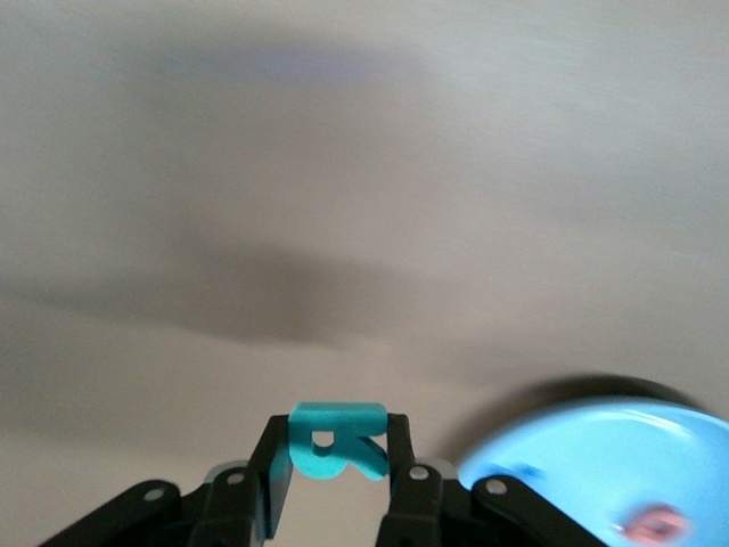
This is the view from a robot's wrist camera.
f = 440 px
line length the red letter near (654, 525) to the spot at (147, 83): 37.5 cm.
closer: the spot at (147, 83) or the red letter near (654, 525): The spot at (147, 83).
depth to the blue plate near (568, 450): 25.8 cm.
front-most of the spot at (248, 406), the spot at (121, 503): The spot at (121, 503).
